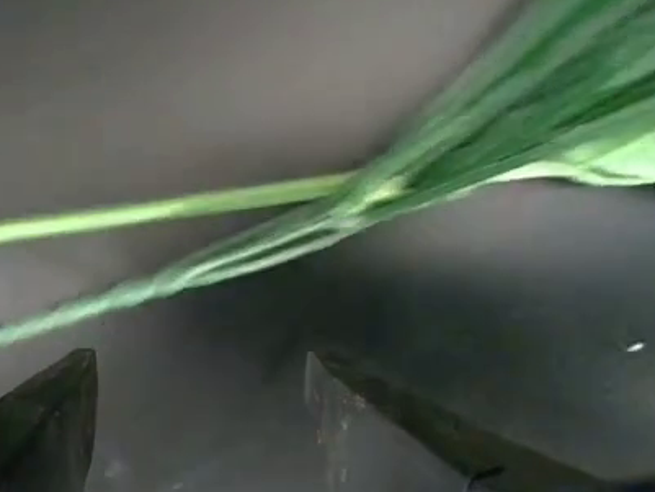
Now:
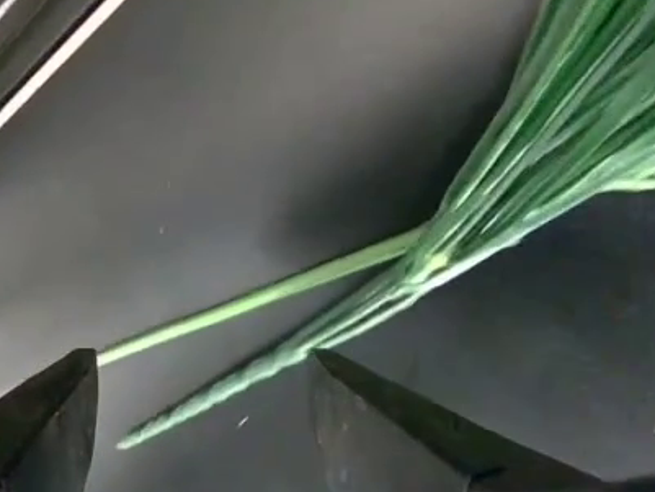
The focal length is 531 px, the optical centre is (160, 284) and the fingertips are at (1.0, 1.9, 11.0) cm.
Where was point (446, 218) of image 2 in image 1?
[412, 142]
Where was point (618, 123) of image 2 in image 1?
[600, 80]
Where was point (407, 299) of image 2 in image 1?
[327, 238]
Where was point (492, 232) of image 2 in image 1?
[451, 172]
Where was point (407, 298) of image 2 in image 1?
[328, 235]
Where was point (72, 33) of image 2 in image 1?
out of view
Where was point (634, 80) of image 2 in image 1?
[636, 40]
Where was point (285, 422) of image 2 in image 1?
[134, 362]
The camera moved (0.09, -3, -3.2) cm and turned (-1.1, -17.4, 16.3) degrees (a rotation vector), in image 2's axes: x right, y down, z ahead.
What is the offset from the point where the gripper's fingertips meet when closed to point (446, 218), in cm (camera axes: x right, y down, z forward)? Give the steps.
Match in image 1: (412, 142)
Lens distortion: small
With the camera's turn undone = (412, 142) rotated by (1.1, 17.4, -16.3) degrees = (582, -6)
Parallax in y = -6 - 218 = -224 px
Pixels from centre = -6 - 284 = -290 px
Depth = (focal length * move down - pixels from centre * move ahead) / parallax = (531 * (-3) - (-290) * (-3.2)) / (-224) = (-1593 - 928) / (-224) = -2521 / (-224) = 11.3 cm
Right of the camera = (x - centre x) * depth / focal length = (446 - 160) * 11.3 / 531 = 6.1 cm
Down from the camera = (y - centre y) * depth / focal length = (218 - 284) * 11.3 / 531 = -1.4 cm
From the fingertips = (right, down, depth) - fingertips = (6.1, -1.4, 11.3) - (1.0, 1.9, 11.0) = (5.1, -3.3, 0.3) cm
Would the fingertips close on that exact spot? no
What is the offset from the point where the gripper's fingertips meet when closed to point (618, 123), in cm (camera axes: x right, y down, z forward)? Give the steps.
Match in image 1: (600, 80)
Lens distortion: small
With the camera's turn undone = (600, 80) rotated by (1.1, 17.4, -16.3) degrees = (858, -202)
Parallax in y = -202 - 123 = -325 px
Pixels from centre = -202 - 284 = -486 px
Depth = (focal length * move down - pixels from centre * move ahead) / parallax = (531 * (-3) - (-486) * (-3.2)) / (-325) = (-1593 - 1555.2) / (-325) = -3148.2 / (-325) = 9.7 cm
Right of the camera ≈ 8.5 cm
Down from the camera ≈ -3.0 cm
From the fingertips = (right, down, depth) - fingertips = (8.5, -3.0, 9.7) - (1.0, 1.9, 11.0) = (7.5, -4.9, -1.3) cm
Would the fingertips close on that exact spot? no
